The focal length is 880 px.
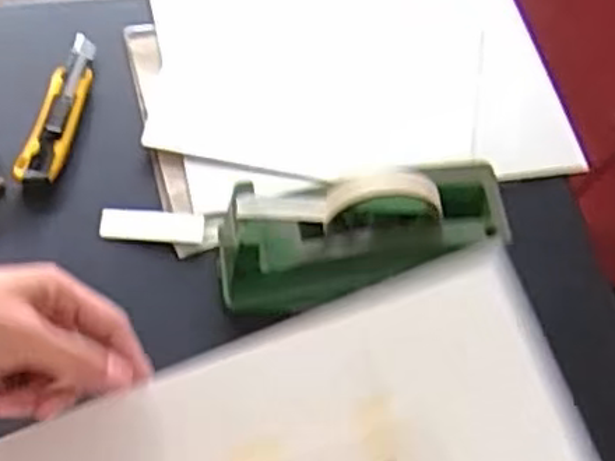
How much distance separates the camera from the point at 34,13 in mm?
811

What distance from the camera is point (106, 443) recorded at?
450mm

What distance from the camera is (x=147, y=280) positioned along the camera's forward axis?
70.0 centimetres

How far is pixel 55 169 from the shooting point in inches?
28.50

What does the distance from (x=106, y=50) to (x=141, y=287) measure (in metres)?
0.238

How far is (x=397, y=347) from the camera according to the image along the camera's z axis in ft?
1.426

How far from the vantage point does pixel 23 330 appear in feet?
1.404

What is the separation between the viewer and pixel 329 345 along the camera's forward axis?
448 millimetres

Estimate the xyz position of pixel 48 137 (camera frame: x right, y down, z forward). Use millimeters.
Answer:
(-221, -79, 733)

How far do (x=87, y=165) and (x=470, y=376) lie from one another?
42.5cm

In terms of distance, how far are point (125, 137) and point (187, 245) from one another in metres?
0.117

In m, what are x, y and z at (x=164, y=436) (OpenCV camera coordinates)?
(-0.075, 0.107, 0.445)

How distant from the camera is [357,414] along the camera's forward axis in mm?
427

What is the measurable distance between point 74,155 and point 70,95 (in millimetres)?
62

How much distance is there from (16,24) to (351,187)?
1.199 feet

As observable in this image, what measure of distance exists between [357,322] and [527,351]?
83 mm

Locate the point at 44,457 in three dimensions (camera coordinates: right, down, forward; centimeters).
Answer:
(-14.5, 12.5, 46.1)

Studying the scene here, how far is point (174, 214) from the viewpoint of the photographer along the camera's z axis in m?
0.725
